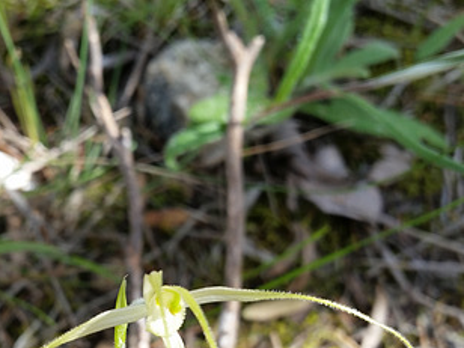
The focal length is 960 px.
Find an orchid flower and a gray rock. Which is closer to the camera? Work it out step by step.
Orchid flower: at (167, 329), depth: about 21.4 cm
Gray rock: at (183, 83), depth: about 39.2 cm
Compare the depths: 21.4 < 39.2
Closer to the camera: orchid flower
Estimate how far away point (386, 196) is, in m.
0.40
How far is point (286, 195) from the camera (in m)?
0.40
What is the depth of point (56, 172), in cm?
39.0
